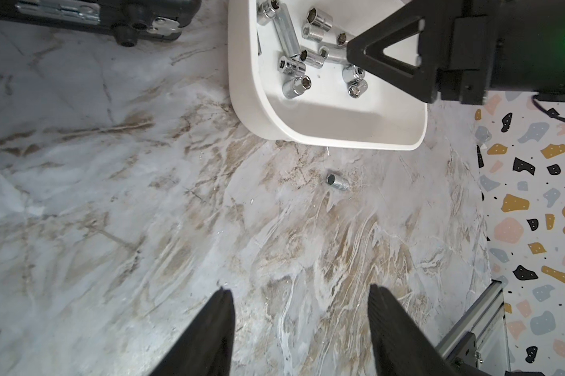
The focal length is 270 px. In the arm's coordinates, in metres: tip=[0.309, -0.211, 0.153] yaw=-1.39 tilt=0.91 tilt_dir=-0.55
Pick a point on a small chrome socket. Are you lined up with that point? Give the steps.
Small chrome socket: pixel (268, 8)
Where the gripper would land, going straight down: (181, 247)
Offset right in the image ≈ 0.053 m
Offset up in the image ≈ 0.190 m
Image right, in the arm's axes = (cos(yaw), sin(yaw)) = (cos(-1.39), sin(-1.39)) = (0.180, -0.984)
Image up, in the arm's axes = (-sin(yaw), cos(yaw)) = (0.984, 0.180)
Move = offset right × image right + offset up × image up = 0.053 × (0.180, -0.984) + 0.190 × (0.984, 0.180) = (0.196, -0.018) m
New position = tip + move = (0.309, -0.211) + (0.196, -0.018) = (0.505, -0.229) m
Distance to move = √(0.196² + (-0.018)²) = 0.197 m
Lined up (within 0.02 m)? 0.197 ≥ 0.02, so no
